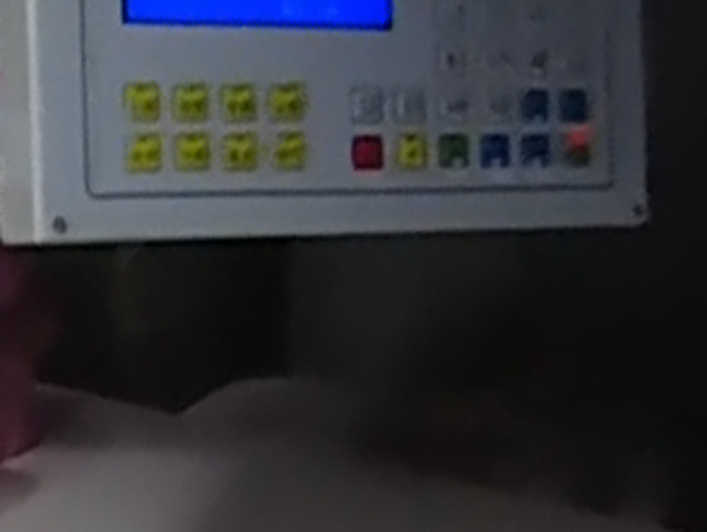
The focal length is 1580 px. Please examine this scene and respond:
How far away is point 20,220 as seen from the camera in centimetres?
52.2

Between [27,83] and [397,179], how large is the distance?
0.139 m

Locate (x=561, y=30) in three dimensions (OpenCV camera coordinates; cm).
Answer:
(7.6, -8.6, 58.3)

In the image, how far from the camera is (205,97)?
53.1 centimetres

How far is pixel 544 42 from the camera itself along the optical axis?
580mm

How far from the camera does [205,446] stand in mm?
880

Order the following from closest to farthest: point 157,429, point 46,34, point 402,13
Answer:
point 46,34 < point 402,13 < point 157,429

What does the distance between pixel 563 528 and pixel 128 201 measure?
1.232 ft

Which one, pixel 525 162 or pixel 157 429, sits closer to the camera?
pixel 525 162

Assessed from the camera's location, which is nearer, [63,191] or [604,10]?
[63,191]

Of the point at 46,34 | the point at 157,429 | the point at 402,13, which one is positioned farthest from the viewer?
the point at 157,429

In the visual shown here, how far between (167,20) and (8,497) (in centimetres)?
35.3

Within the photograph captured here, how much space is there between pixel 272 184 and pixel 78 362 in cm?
40.1

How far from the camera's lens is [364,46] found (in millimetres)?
553

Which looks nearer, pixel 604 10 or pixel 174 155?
pixel 174 155

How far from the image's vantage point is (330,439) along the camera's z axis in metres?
0.888

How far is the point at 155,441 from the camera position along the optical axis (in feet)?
2.889

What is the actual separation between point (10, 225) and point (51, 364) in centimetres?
39.5

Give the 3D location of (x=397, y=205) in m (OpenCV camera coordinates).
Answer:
(0.016, -0.022, 0.569)

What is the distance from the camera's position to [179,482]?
83.1 centimetres

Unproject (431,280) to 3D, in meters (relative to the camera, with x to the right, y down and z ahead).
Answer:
(0.058, 0.011, 1.195)

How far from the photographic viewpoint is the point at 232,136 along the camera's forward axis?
53.6cm

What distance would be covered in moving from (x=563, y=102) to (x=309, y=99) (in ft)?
0.334
